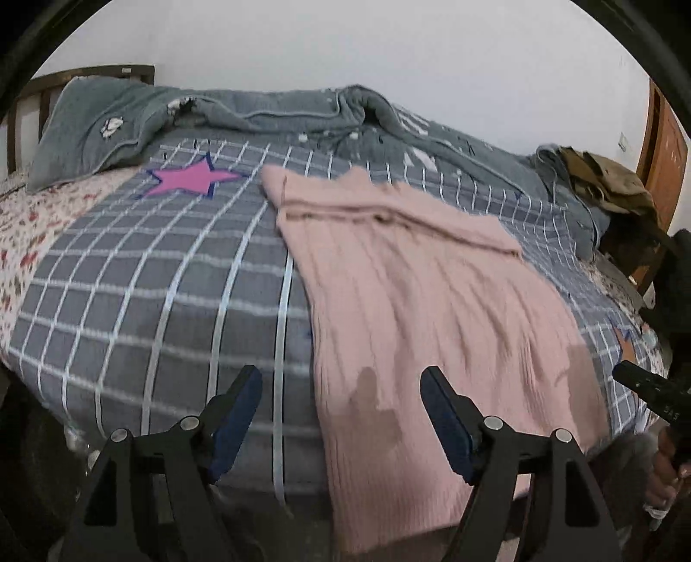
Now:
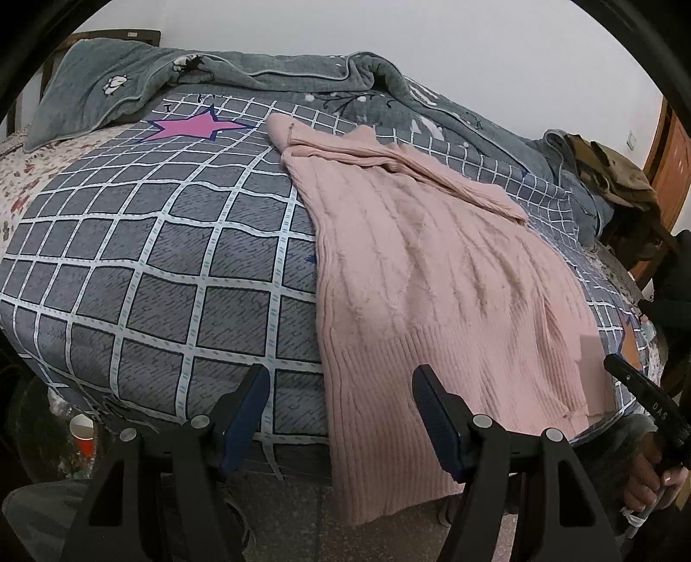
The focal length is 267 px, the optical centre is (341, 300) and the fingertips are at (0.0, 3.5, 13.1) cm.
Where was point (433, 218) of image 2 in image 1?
[422, 277]
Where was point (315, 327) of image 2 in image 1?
[314, 401]
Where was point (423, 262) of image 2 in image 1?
[410, 331]
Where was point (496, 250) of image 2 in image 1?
[484, 301]
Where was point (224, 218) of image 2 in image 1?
[227, 295]
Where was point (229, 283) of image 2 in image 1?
[237, 360]
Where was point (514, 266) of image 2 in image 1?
[501, 317]
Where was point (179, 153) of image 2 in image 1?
[180, 217]
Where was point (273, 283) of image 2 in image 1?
[275, 362]
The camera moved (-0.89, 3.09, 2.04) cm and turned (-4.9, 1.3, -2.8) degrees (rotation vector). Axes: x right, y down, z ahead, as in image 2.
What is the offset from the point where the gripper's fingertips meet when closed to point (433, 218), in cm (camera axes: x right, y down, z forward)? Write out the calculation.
Match in image 1: (422, 277)
Lens distortion: too large to triangulate
Depth ≈ 19.6 cm
Right of the camera ≈ 7.3 cm
Down from the camera ≈ -6.6 cm
Offset = (right, down, depth) − fingertips = (7.3, -6.6, 19.6) − (0.0, 3.5, 13.1) = (7.3, -10.1, 6.5) cm
Between the fingers? no
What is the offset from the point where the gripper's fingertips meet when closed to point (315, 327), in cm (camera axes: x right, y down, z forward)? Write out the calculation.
Match in image 1: (314, 401)
Lens distortion: too large to triangulate
Depth ≈ 13.9 cm
Right of the camera = (x − centre x) × depth ÷ focal length = (315 − 341) × 13.9 ÷ 267 = -1.4 cm
Down from the camera = (y − centre y) × depth ÷ focal length = (327 − 300) × 13.9 ÷ 267 = 1.4 cm
Offset = (right, down, depth) − fingertips = (-1.4, 1.4, 13.9) − (0.0, 3.5, 13.1) = (-1.4, -2.1, 0.8) cm
Between the fingers? maybe
